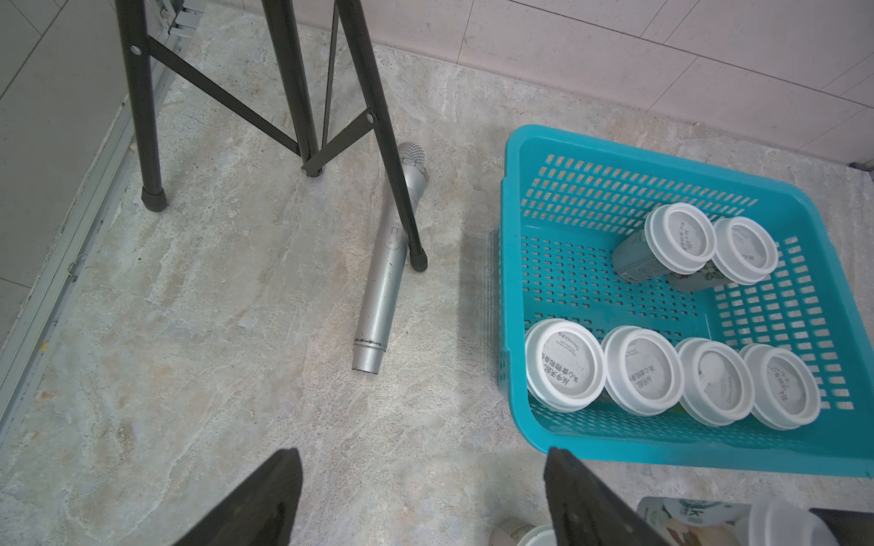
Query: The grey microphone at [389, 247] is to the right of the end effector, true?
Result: No
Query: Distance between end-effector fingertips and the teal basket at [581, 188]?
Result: It's 31.9 cm.
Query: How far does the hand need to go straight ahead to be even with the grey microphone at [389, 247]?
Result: 22.1 cm ahead.
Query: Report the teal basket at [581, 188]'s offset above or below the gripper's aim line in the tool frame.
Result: Shift 2.6 cm up.
